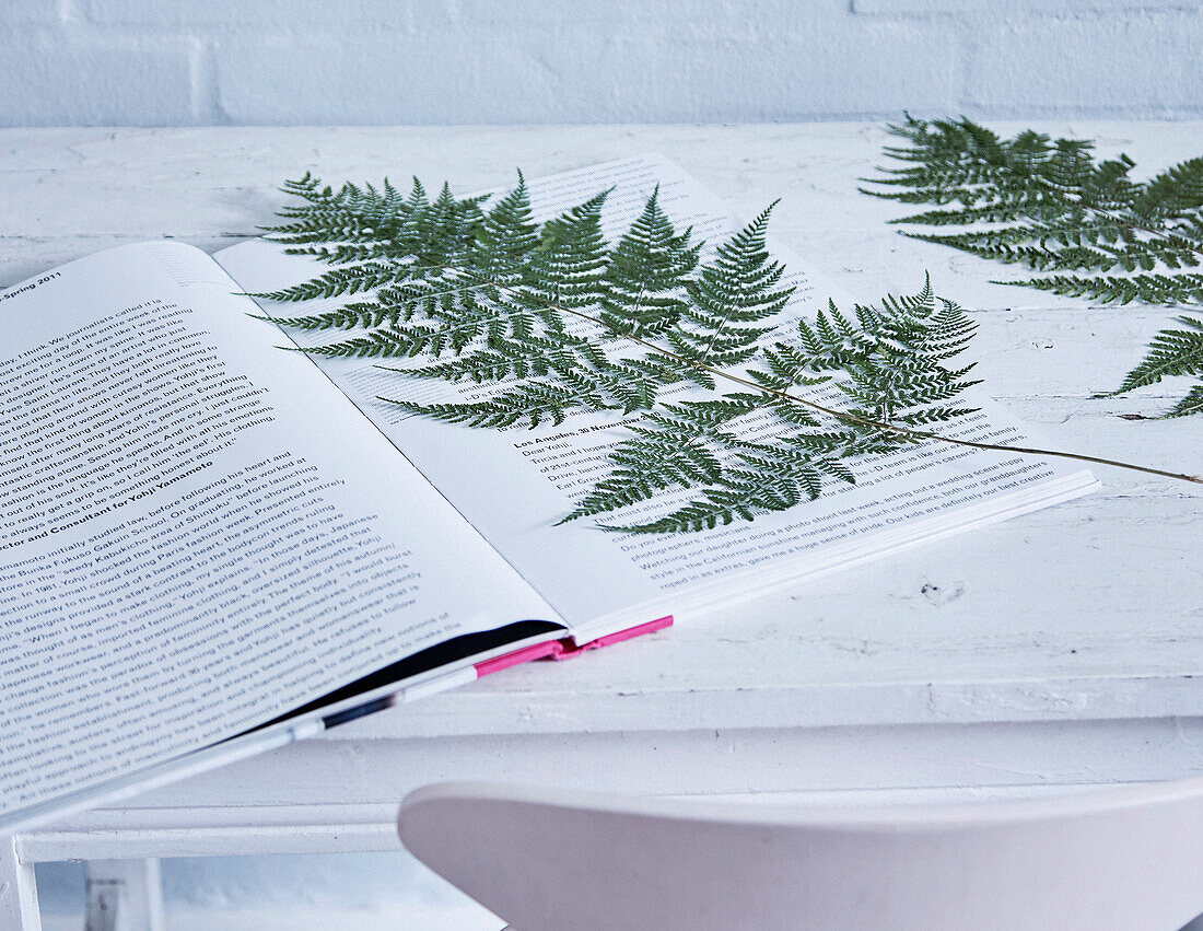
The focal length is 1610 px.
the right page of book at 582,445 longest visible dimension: 31.0 centimetres.
